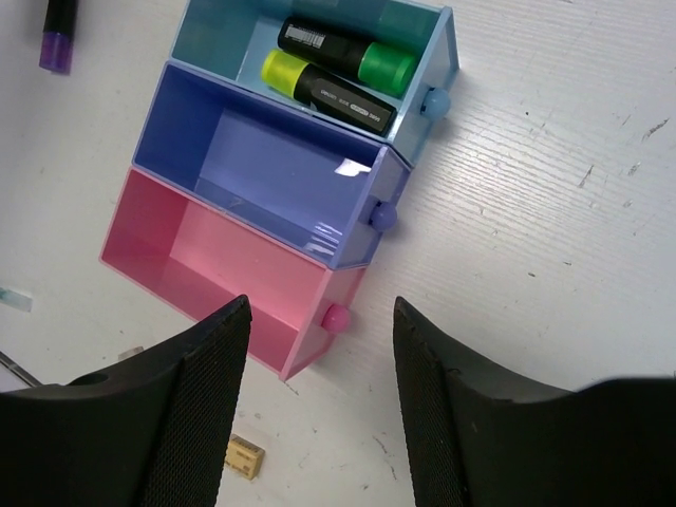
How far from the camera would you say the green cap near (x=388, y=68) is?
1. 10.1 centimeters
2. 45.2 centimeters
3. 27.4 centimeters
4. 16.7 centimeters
3.
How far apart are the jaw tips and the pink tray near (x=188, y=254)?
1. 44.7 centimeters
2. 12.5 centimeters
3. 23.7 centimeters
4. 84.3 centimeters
3.
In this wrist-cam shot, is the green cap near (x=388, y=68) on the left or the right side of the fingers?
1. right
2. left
1.
